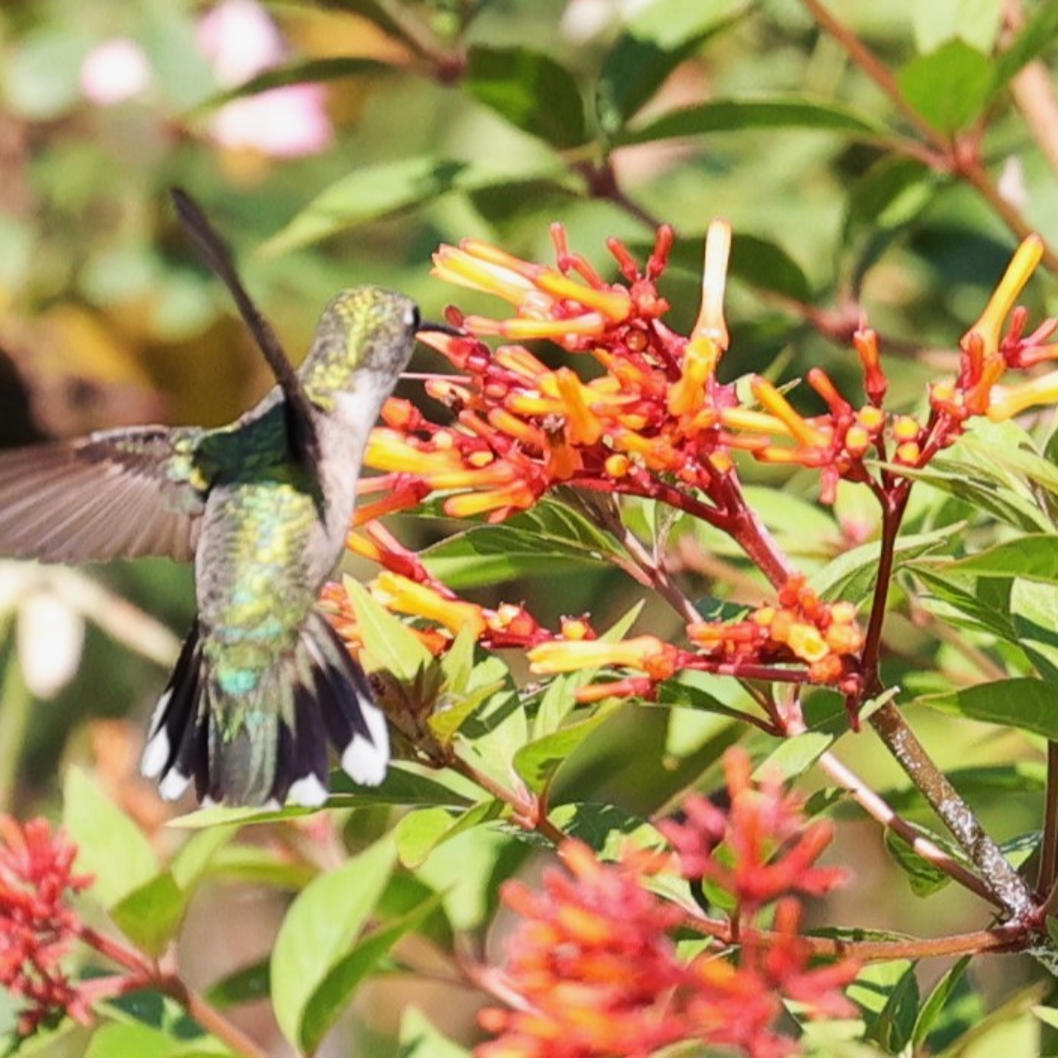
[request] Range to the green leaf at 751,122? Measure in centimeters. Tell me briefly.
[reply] The green leaf at 751,122 is at a depth of 44.8 centimeters.
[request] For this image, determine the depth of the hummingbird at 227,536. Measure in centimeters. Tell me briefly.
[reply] Seen from the camera, the hummingbird at 227,536 lies at a depth of 45.2 centimeters.
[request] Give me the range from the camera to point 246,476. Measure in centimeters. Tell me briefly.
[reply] Along the camera's viewing axis, point 246,476 is 45.6 centimeters out.
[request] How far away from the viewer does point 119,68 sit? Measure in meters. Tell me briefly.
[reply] The camera is separated from point 119,68 by 0.677 meters.
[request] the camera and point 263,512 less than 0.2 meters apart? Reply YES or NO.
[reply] NO
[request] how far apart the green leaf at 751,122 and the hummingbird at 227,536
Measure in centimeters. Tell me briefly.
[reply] Going straight from the green leaf at 751,122 to the hummingbird at 227,536 covers 9.4 centimeters.
